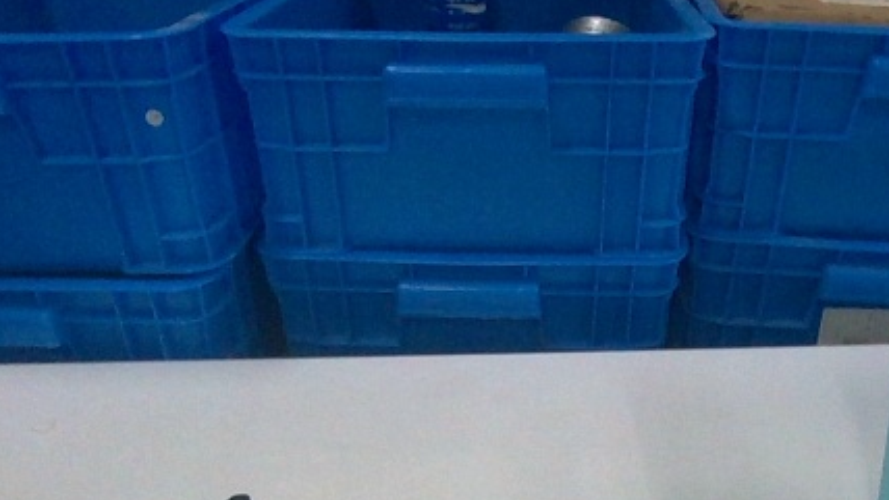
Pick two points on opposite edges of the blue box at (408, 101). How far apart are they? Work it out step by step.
Physical size: about 29.1 cm
Endpoints: (252, 101), (690, 101)
Apparent size = 690 - 252 = 438 px
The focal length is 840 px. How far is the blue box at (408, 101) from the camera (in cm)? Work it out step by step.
Depth = focal length * physical size / apparent size = 840 * 29.1 / 438 = 55.8 cm
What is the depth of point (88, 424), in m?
0.523
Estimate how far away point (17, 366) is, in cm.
57.7
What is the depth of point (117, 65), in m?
0.498
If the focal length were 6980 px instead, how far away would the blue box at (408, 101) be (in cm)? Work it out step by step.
Depth = focal length * physical size / apparent size = 6980 * 29.1 / 438 = 463.7 cm
